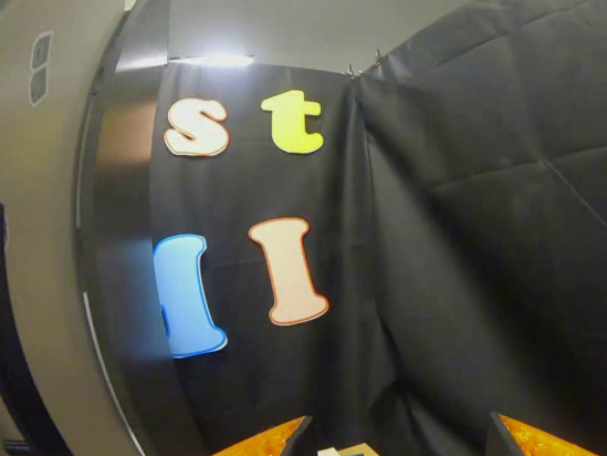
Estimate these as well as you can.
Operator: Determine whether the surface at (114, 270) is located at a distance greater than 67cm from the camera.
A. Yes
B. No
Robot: B. No
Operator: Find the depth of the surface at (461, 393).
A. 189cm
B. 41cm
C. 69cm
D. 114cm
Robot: C. 69cm
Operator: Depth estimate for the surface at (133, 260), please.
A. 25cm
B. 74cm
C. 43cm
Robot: C. 43cm
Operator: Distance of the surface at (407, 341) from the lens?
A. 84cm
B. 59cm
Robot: A. 84cm
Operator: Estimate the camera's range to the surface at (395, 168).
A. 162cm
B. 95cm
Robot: B. 95cm
